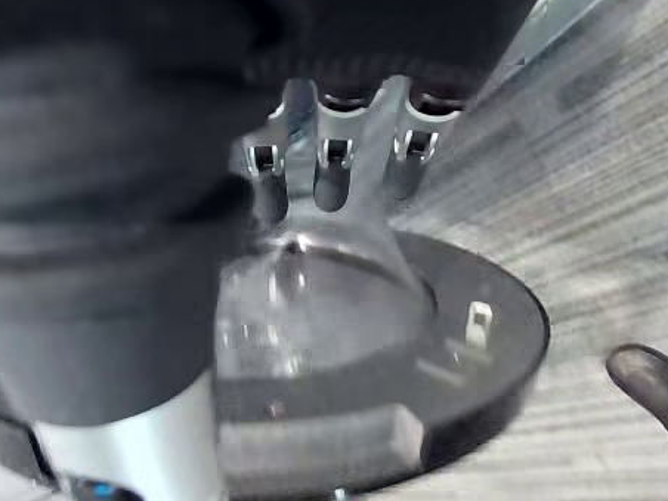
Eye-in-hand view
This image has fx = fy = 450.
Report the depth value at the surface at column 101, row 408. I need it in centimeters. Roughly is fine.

6 centimeters

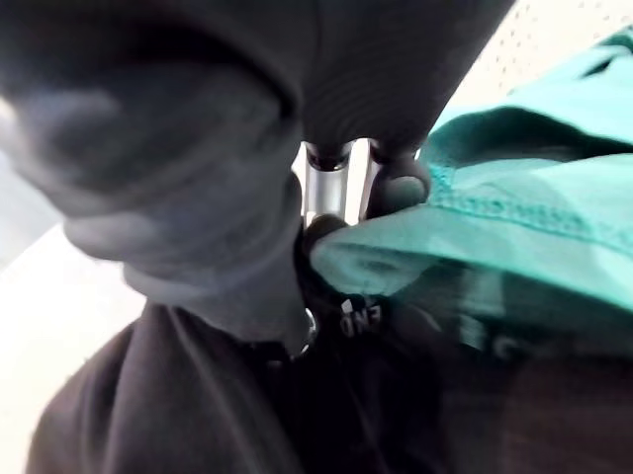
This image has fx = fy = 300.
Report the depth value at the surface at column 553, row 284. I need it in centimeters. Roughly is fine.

8 centimeters

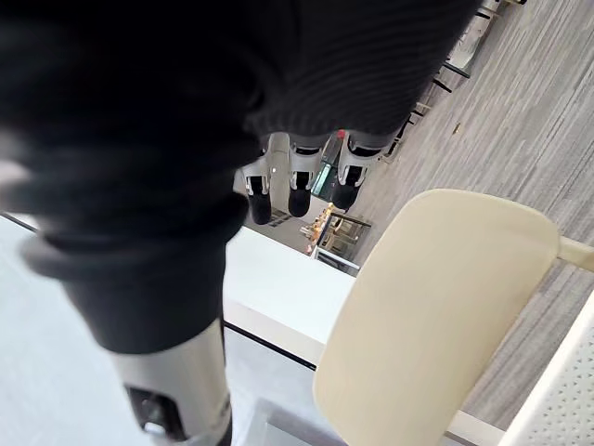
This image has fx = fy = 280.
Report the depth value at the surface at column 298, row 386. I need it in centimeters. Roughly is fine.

54 centimeters

